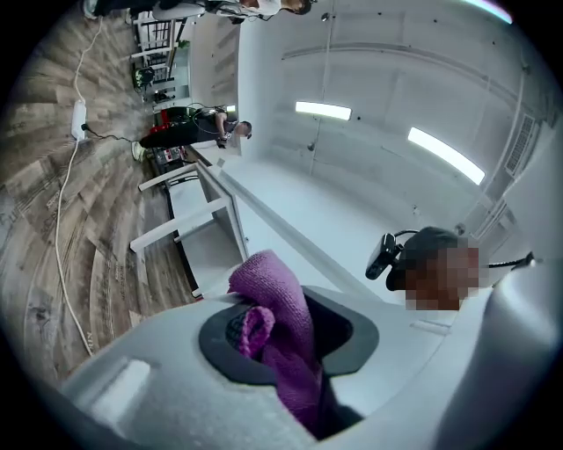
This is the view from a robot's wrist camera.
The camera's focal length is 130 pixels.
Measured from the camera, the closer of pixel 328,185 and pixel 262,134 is pixel 328,185.
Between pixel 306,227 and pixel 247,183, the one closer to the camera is pixel 306,227.
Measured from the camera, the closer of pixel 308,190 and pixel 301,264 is pixel 301,264.
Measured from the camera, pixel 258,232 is 180 cm away.
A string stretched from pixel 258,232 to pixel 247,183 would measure 118 cm.
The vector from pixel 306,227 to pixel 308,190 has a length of 97 cm.
